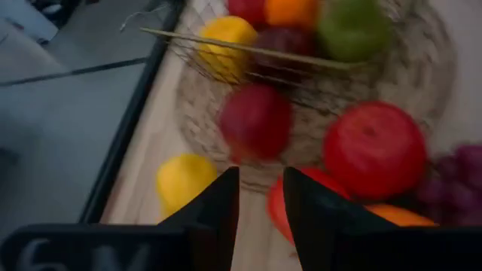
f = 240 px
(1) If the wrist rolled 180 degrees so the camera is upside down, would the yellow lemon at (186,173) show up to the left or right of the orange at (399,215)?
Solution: Right.
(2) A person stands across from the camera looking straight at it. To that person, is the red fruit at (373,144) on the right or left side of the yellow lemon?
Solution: Left.
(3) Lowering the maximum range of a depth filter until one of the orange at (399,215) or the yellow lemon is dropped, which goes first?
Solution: The yellow lemon.
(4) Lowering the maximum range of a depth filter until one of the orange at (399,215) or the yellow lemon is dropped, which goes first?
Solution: The yellow lemon.
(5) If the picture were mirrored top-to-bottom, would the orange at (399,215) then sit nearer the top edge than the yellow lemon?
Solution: Yes.
